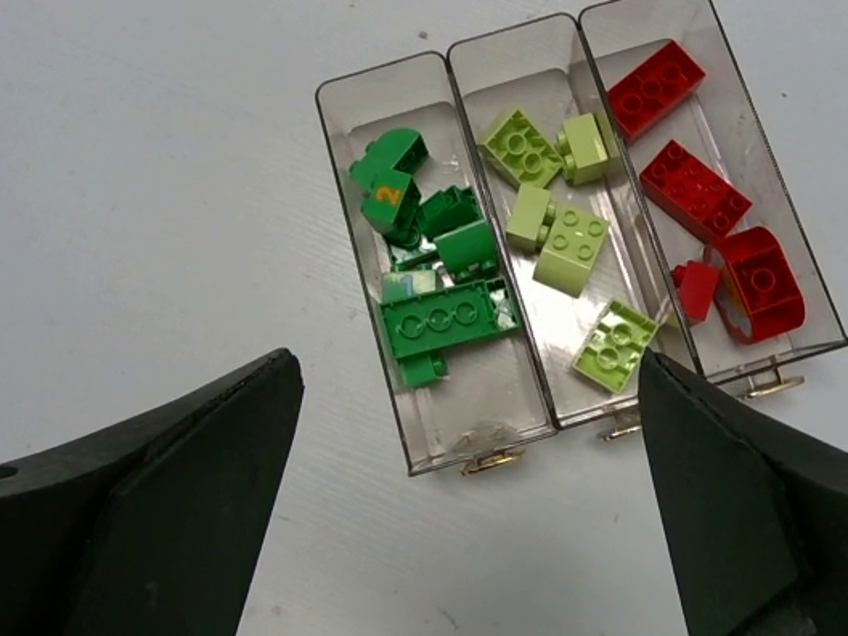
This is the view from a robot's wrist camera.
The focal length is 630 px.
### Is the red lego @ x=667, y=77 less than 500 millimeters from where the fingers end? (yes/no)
yes

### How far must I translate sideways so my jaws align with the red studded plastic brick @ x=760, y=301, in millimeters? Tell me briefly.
About 154 millimeters to the right.

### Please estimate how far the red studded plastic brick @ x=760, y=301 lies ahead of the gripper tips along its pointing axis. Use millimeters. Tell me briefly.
138 millimeters more.

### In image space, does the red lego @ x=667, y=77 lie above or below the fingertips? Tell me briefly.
In the picture, the red lego @ x=667, y=77 is above the fingertips.

